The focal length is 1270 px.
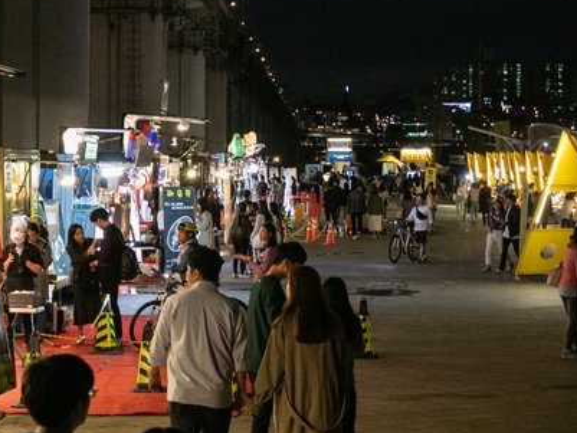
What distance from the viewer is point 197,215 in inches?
1027

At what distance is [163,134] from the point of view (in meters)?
26.9

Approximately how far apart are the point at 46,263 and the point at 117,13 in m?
24.9

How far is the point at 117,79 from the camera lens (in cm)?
4080

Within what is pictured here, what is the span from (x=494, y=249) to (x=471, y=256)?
5113 mm

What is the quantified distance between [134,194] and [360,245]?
13262 mm

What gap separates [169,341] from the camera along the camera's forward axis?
299 inches

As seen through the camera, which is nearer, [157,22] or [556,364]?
[556,364]

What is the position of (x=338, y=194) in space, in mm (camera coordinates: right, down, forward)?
(1592, -699, 40956)

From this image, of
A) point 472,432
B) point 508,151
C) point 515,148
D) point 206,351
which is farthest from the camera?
point 508,151

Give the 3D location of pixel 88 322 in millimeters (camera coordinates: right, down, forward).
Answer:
(-2827, 1504, 17997)

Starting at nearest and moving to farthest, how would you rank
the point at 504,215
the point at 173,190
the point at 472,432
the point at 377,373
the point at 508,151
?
1. the point at 472,432
2. the point at 377,373
3. the point at 173,190
4. the point at 504,215
5. the point at 508,151

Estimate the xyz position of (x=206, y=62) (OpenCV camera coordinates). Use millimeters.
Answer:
(-3891, -7310, 60160)

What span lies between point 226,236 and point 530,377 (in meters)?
19.3

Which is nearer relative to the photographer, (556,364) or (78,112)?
(556,364)

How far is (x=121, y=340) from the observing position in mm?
16985

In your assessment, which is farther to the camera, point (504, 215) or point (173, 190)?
point (504, 215)

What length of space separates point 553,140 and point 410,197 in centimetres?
646

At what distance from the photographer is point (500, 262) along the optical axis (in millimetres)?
29575

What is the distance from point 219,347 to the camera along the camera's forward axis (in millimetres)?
7481

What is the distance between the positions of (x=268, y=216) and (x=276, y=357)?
21883 mm

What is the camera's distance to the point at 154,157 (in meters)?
25.6

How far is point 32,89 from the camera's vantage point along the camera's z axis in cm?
2673
